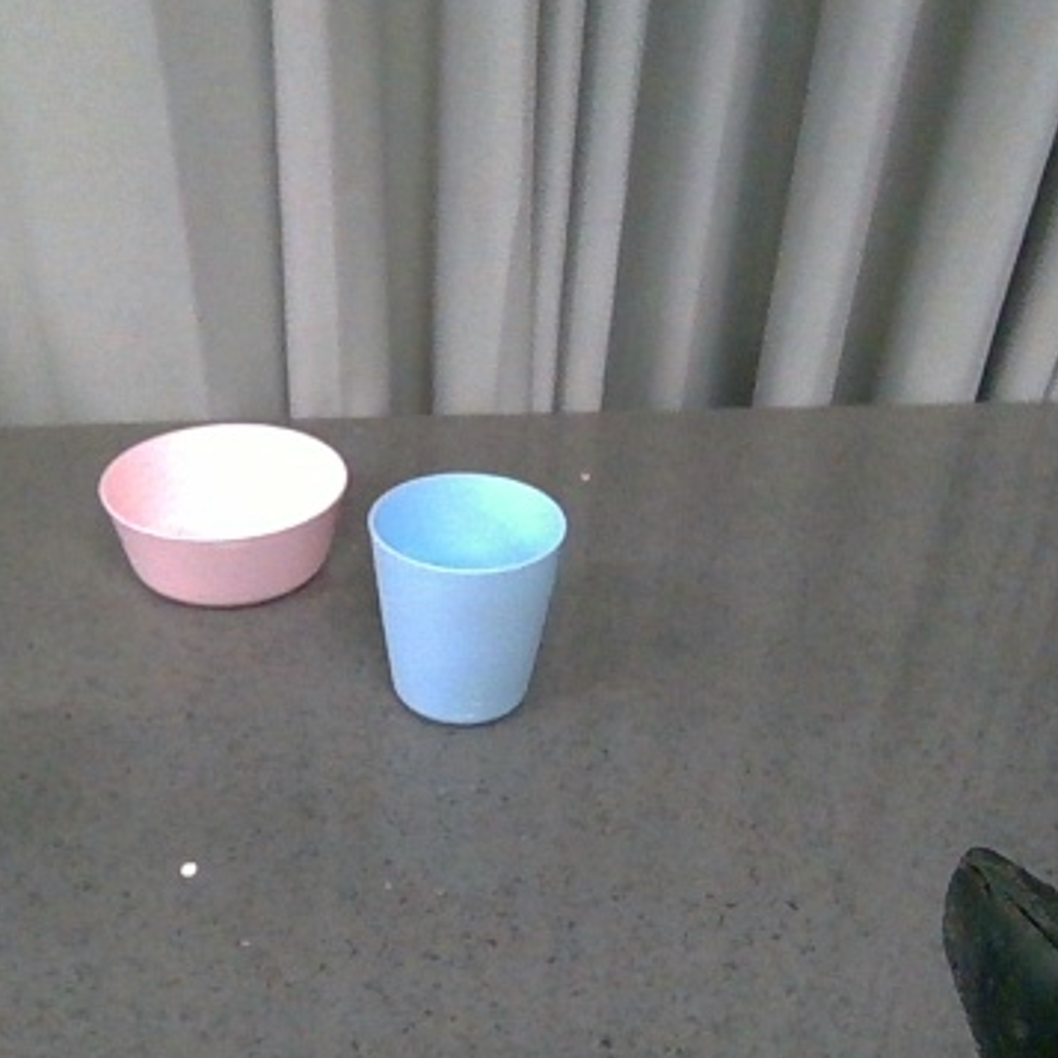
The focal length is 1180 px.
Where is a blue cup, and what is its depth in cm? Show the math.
Pixel: (463, 540)
Edges: (466, 475), (466, 724)
Apparent size = 724 - 475 = 249 px
Real size ≈ 10.5 cm
Distance = focal length * real size / apparent size = 1180 * 10.5 / 249 = 49.8 cm
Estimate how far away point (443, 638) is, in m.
0.46
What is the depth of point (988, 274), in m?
0.69
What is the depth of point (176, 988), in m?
0.38
